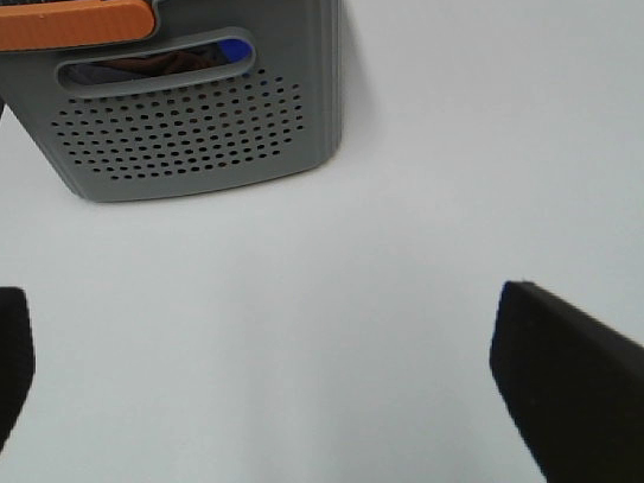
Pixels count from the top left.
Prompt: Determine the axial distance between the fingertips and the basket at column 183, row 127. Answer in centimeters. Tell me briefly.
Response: Approx. 27.9 centimeters.

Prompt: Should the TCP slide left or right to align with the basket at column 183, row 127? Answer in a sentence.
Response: I'd say left.

